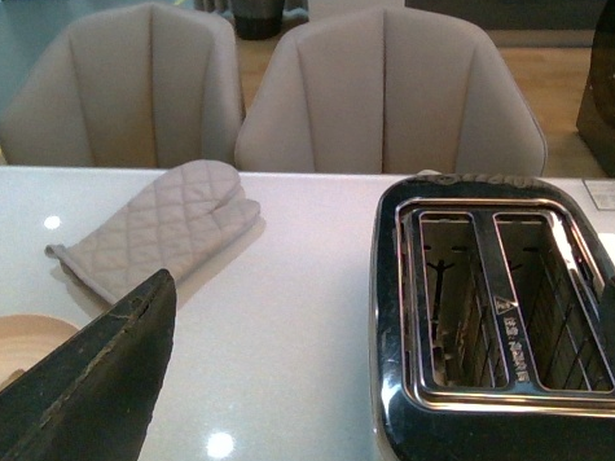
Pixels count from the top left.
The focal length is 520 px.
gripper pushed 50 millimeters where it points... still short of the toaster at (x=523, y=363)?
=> yes
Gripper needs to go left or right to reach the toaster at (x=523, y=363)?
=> Confirmed: right.
